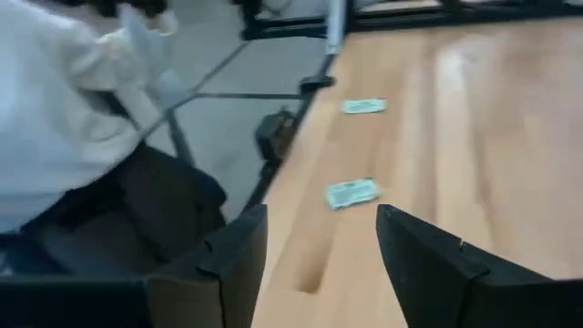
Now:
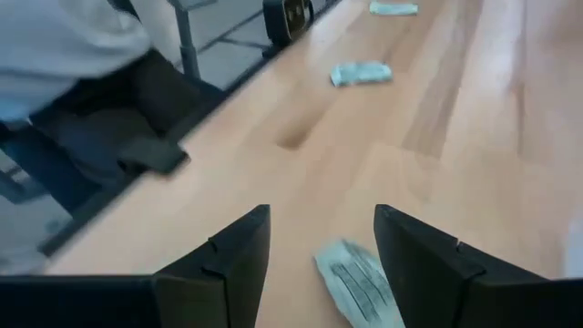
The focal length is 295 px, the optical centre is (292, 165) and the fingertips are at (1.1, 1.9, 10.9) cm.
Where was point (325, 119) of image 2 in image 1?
[333, 252]
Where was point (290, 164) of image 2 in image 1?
[315, 311]
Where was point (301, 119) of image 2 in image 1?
[313, 255]
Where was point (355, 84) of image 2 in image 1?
[350, 205]
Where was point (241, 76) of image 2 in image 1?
[246, 206]
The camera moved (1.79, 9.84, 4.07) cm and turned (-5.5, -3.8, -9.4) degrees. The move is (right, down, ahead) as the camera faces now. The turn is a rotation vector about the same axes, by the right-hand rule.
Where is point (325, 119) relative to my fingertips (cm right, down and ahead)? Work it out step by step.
Match in image 1: (333, 252)
Lens distortion: small
With the camera's turn undone = (333, 252) rotated by (5.5, 3.8, 9.4) degrees = (340, 230)
Parallax in y = 230 - 119 = 111 px
Pixels from centre = 230 - 165 = 65 px
Depth = (focal length * move down - pixels from centre * move ahead) / parallax = (295 * 9.84 - 65 * 4.07) / 111 = (2902.8 - 264.55) / 111 = 2638.25 / 111 = 23.8 cm
Right of the camera = (x - centre x) * depth / focal length = (325 - 292) * 23.8 / 295 = 2.7 cm
Down from the camera = (y - centre y) * depth / focal length = (119 - 165) * 23.8 / 295 = -3.7 cm
Offset = (right, down, depth) - fingertips = (2.7, -3.7, 23.8) - (1.1, 1.9, 10.9) = (1.6, -5.6, 12.9) cm
Would the fingertips close on that exact spot? no
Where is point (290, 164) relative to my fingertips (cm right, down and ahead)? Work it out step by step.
Match in image 1: (315, 311)
Lens distortion: small
With the camera's turn undone = (315, 311) rotated by (5.5, 3.8, 9.4) degrees = (312, 281)
Parallax in y = 281 - 164 = 117 px
Pixels from centre = 281 - 165 = 116 px
Depth = (focal length * move down - pixels from centre * move ahead) / parallax = (295 * 9.84 - 116 * 4.07) / 117 = (2902.8 - 472.12) / 117 = 2430.68 / 117 = 20.8 cm
Right of the camera = (x - centre x) * depth / focal length = (290 - 292) * 20.8 / 295 = -0.1 cm
Down from the camera = (y - centre y) * depth / focal length = (164 - 165) * 20.8 / 295 = -0.1 cm
Offset = (right, down, depth) - fingertips = (-0.1, -0.1, 20.8) - (1.1, 1.9, 10.9) = (-1.2, -2.0, 9.9) cm
Would the fingertips close on that exact spot? no
